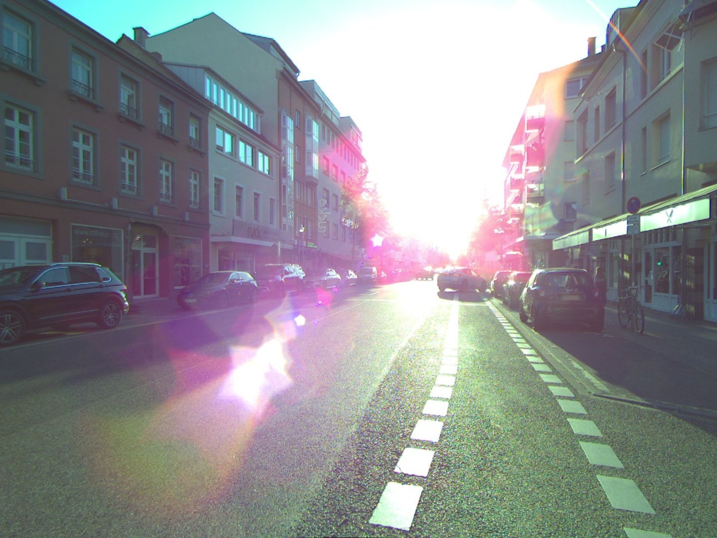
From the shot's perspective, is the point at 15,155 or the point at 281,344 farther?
the point at 15,155

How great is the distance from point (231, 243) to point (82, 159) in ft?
32.2

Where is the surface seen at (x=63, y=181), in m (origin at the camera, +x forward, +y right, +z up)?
(15.27, -10.32, 2.92)

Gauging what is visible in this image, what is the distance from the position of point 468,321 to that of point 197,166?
17144 mm

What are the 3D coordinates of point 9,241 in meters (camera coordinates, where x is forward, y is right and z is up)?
(13.60, -10.93, 0.83)

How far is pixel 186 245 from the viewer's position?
23.8m

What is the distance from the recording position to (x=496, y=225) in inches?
1473

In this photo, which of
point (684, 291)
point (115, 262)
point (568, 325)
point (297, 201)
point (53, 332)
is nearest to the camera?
point (53, 332)

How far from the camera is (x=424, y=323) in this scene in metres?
11.4

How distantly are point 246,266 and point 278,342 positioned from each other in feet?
70.8

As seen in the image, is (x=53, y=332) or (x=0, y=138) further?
(x=0, y=138)

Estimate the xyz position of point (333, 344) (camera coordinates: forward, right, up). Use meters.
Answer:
(8.11, -0.46, -1.35)

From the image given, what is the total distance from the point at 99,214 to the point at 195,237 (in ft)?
23.8

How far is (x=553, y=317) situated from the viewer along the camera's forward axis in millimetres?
11161

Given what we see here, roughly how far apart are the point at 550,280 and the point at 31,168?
16.1 metres

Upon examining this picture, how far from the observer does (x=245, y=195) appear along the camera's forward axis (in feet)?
93.3

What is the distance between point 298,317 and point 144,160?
1205cm

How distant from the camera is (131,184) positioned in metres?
18.7

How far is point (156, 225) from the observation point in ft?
64.6

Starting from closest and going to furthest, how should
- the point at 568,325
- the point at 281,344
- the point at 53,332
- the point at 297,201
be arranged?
the point at 281,344 < the point at 53,332 < the point at 568,325 < the point at 297,201

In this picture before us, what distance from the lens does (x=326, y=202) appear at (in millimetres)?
46035

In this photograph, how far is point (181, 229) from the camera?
21695mm

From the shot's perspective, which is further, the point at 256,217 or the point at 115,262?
the point at 256,217
